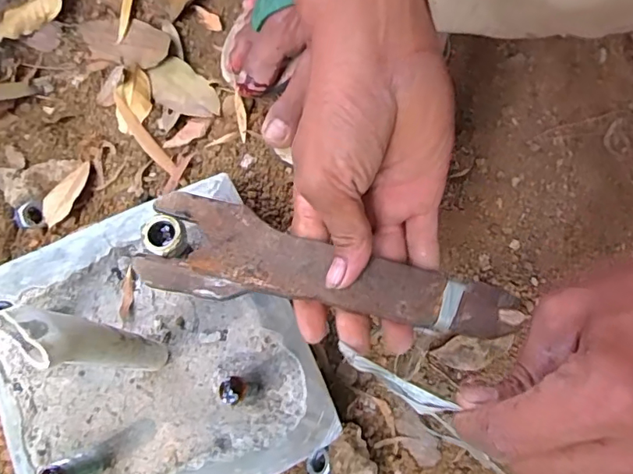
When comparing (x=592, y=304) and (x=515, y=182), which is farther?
(x=515, y=182)

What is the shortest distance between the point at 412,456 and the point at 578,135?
0.298 meters

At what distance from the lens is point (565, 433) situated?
181 millimetres

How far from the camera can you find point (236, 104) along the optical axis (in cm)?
44.4

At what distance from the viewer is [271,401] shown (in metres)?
0.334

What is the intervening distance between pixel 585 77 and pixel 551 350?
1.064ft

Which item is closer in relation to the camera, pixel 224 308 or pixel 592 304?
pixel 592 304

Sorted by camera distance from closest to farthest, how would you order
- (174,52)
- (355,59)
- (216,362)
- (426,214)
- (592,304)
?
(592,304) < (355,59) < (426,214) < (216,362) < (174,52)

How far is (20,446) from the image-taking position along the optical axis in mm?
324

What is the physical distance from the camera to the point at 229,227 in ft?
0.954

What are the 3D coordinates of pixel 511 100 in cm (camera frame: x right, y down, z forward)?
(17.1, -11.9, 44.8)

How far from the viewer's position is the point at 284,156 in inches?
16.82

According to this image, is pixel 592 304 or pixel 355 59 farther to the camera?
pixel 355 59

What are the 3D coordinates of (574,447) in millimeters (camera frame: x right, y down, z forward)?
(92, 75, 183)

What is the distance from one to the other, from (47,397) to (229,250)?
165 mm

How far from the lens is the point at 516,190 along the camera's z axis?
429mm

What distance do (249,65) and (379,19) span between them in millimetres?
208

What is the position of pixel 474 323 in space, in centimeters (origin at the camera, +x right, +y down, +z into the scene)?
(8.6, 4.7, 27.8)

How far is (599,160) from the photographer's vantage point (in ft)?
1.407

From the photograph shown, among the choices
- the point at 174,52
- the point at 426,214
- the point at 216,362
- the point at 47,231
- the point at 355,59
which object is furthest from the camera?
the point at 174,52

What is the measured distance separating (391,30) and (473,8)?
46mm

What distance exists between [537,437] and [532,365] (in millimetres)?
36

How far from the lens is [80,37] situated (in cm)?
48.8
